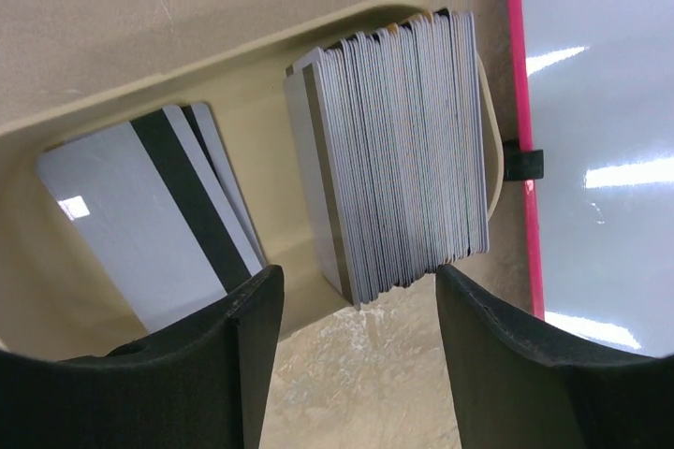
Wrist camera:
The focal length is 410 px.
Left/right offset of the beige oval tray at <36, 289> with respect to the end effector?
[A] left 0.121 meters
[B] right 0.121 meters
[A] left 0.121 meters
